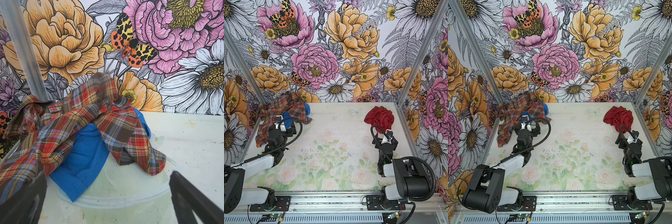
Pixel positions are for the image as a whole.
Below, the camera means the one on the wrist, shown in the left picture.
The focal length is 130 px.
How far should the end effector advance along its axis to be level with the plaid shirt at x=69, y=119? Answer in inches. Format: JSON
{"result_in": 7.7}
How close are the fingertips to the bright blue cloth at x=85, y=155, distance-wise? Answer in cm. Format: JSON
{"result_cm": 24.4}
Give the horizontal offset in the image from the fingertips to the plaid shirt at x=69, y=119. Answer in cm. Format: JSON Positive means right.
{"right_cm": -9.0}
